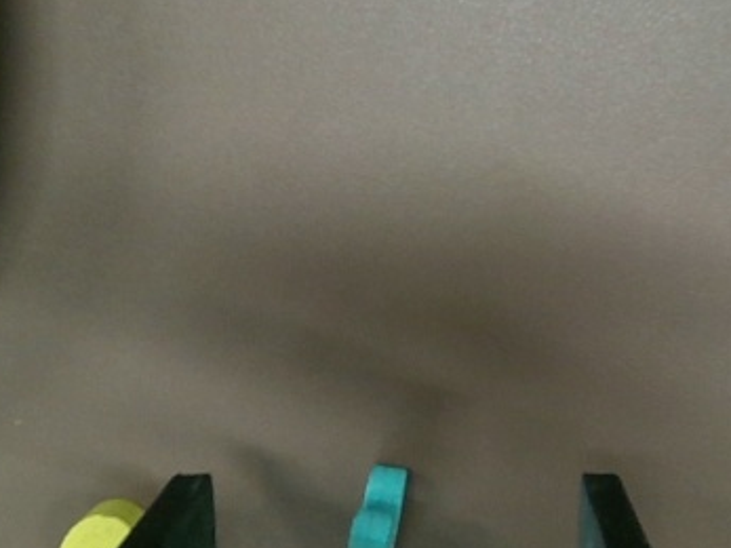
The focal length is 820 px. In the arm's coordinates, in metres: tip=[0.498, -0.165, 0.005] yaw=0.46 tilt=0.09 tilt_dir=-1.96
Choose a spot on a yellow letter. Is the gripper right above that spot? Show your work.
Yellow letter: at (95, 538)
Going straight down, the gripper lands at: (403, 476)
Error right in the picture: about -0.068 m
Error up in the picture: about -0.014 m
Picture right, in the arm's axes = (cos(yaw), sin(yaw)) = (cos(0.46), sin(0.46)) = (0.896, 0.444)
Picture up, in the arm's axes = (-sin(yaw), cos(yaw)) = (-0.444, 0.896)
Move = error right * picture right + error up * picture up = -0.068 * (0.896, 0.444) + (-0.014) * (-0.444, 0.896) = (-0.055, -0.043) m
New position = tip + move = (0.498, -0.165) + (-0.055, -0.043) = (0.443, -0.208) m
Distance to move = sqrt((-0.055)^2 + (-0.043)^2) = 0.070 m
Lined up (within 0.02 m)? 0.070 >= 0.02, so no
